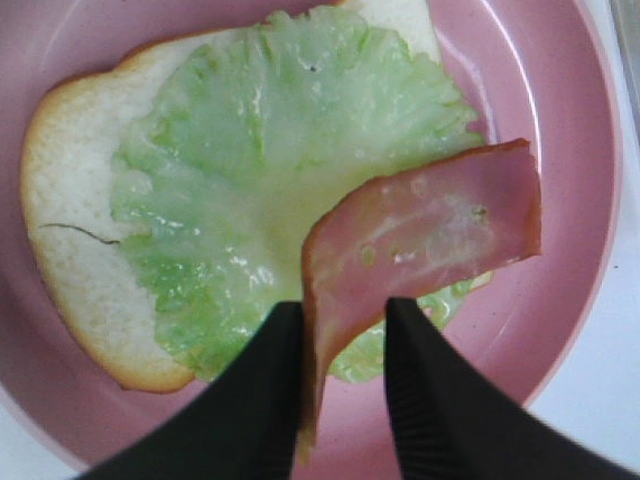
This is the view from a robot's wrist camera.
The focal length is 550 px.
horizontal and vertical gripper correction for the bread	70mm to the left, then 38mm up
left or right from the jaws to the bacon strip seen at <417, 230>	Right
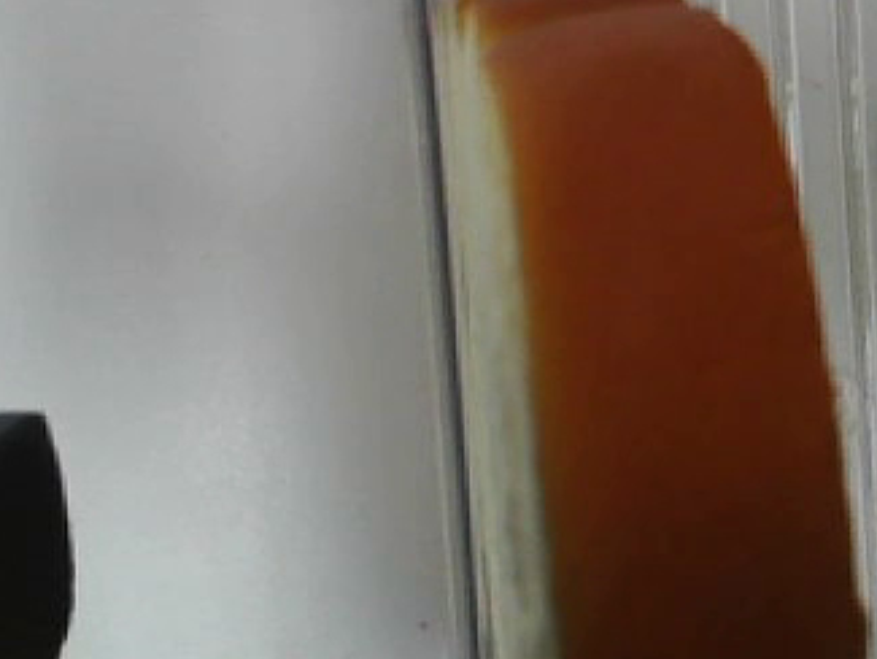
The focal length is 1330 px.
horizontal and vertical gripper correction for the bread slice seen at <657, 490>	4mm to the right, then 25mm up
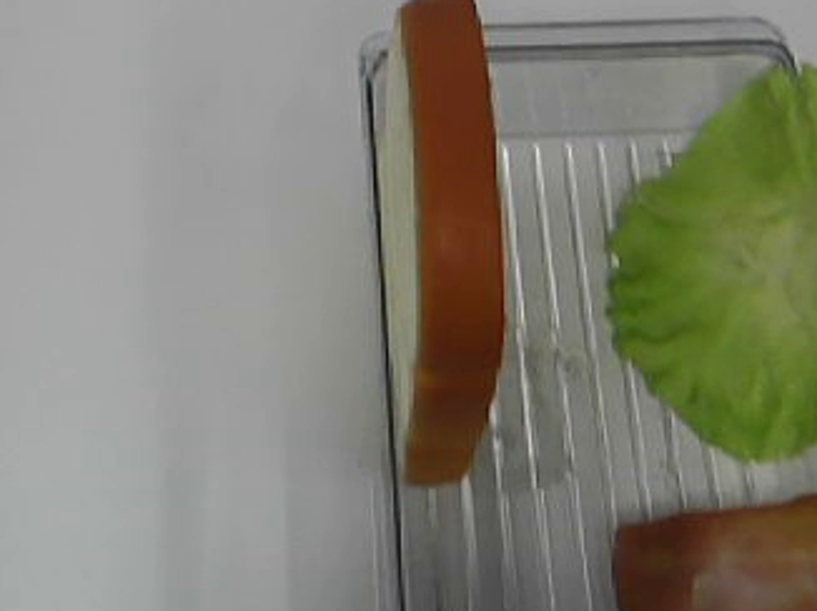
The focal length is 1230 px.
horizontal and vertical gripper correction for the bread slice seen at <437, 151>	21mm to the right, then 0mm up
